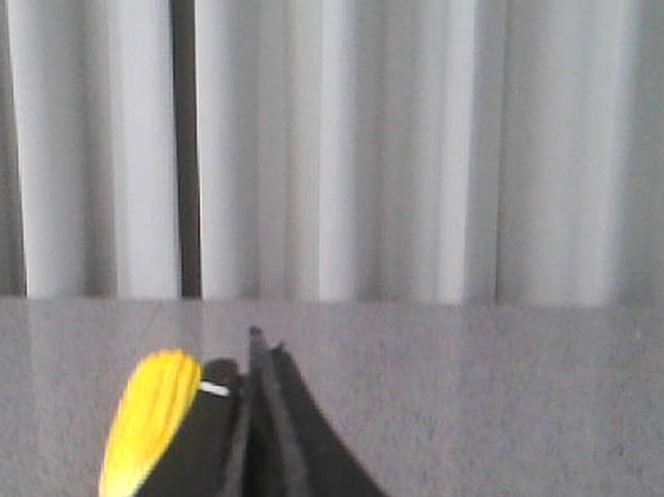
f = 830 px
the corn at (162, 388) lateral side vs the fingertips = Left
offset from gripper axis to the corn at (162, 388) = Left by 0.05 metres and down by 0.22 metres
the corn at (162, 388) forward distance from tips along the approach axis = 0.33 metres
